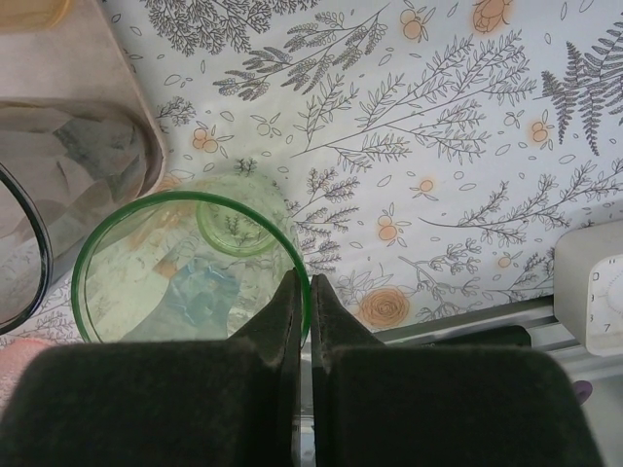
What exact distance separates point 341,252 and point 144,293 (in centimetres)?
15.2

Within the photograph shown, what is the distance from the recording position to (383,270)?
0.29 meters

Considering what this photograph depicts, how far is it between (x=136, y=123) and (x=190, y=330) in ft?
0.45

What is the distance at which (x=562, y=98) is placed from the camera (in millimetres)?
240

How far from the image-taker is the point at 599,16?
0.22 m

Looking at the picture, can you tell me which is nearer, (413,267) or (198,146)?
(198,146)

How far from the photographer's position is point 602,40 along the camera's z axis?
0.23 meters

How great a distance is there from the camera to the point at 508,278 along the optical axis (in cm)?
29.3

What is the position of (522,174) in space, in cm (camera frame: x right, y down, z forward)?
(14.3, -3.9, 26.0)

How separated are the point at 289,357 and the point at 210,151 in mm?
208

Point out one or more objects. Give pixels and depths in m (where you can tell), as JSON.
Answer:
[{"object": "green glass", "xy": [186, 264]}, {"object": "smoky glass", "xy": [68, 186]}, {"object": "small white box", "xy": [594, 282], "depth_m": 0.264}]

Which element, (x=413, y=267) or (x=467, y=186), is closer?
(x=467, y=186)

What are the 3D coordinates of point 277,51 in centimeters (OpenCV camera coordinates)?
(-2.1, -10.8, 22.8)

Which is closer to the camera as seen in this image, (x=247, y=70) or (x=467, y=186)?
(x=247, y=70)

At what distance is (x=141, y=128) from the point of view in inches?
9.15

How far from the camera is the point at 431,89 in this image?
237mm

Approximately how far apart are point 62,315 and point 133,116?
18.0 cm

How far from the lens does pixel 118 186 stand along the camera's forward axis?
0.604 ft
